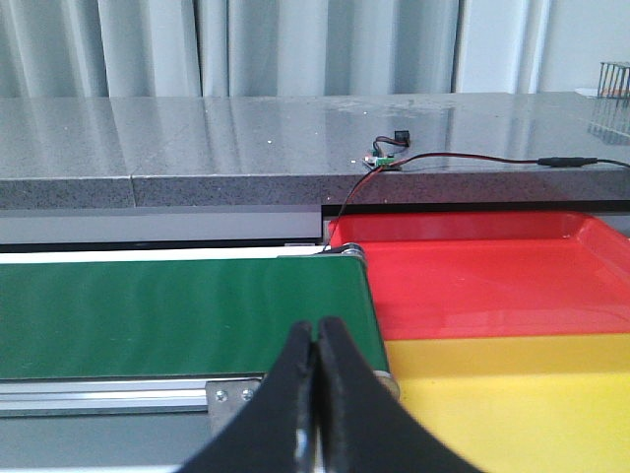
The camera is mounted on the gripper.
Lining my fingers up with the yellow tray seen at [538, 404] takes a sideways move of 16.2 centimeters to the right.
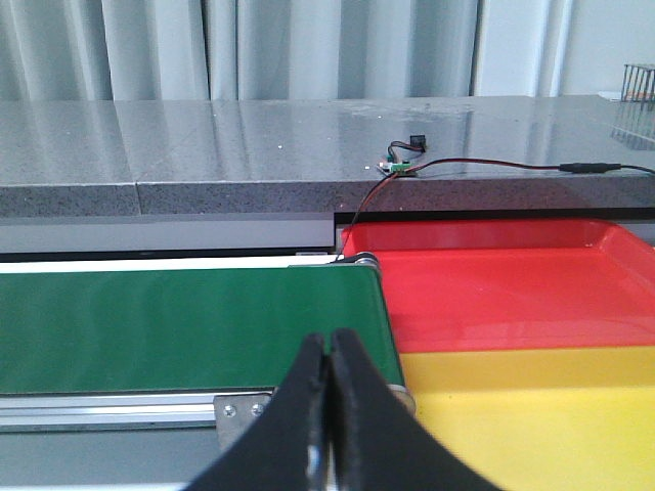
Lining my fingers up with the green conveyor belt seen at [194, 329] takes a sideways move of 9.3 centimeters to the left.
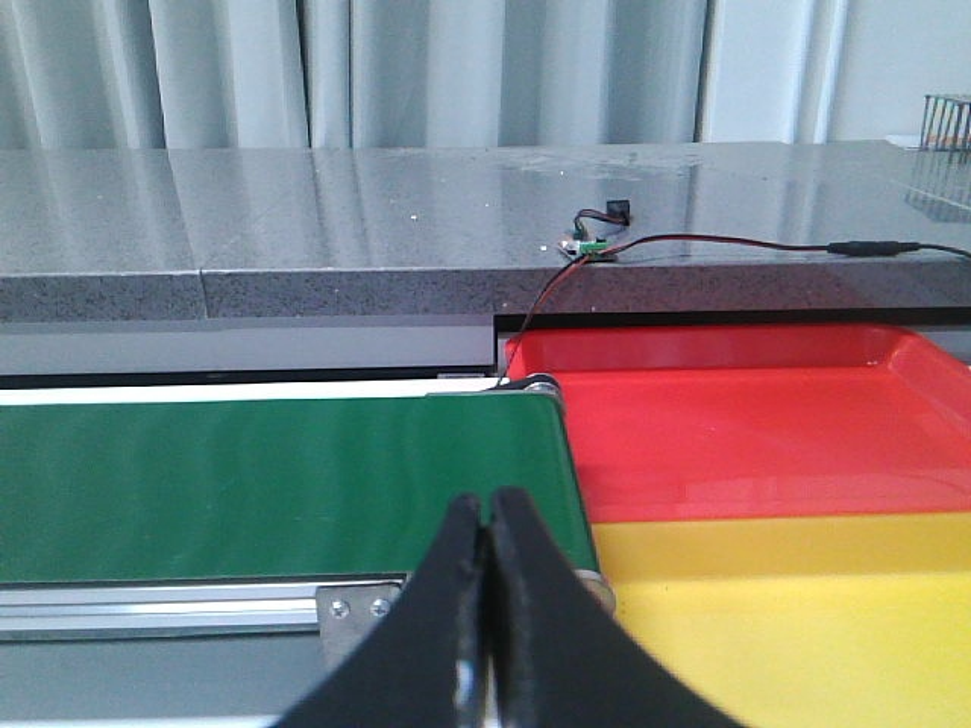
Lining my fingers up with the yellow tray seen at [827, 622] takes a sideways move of 16.0 centimeters to the right.
